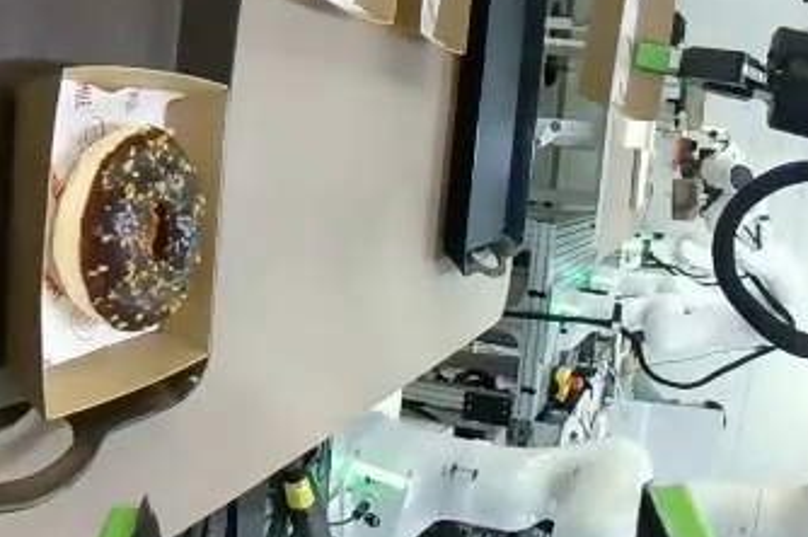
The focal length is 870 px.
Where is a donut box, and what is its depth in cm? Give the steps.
Location: (73, 356)
Edges: (108, 402), (123, 69)
Apparent size = sqrt((123 - 108)^2 + (402 - 69)^2) = 333 px
Actual size: about 15.0 cm
Distance = focal length * actual size / apparent size = 870 * 15.0 / 333 = 39.2 cm
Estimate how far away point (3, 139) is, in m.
0.335
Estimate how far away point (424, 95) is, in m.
0.823
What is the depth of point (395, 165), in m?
0.773
